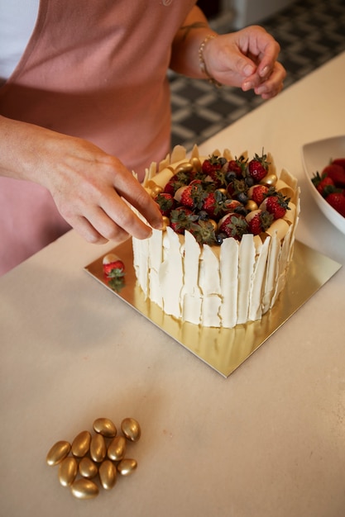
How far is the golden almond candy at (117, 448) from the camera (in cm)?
64.9
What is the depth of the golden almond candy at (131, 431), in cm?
66.8
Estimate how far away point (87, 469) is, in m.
0.63
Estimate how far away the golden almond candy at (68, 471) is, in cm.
62.8
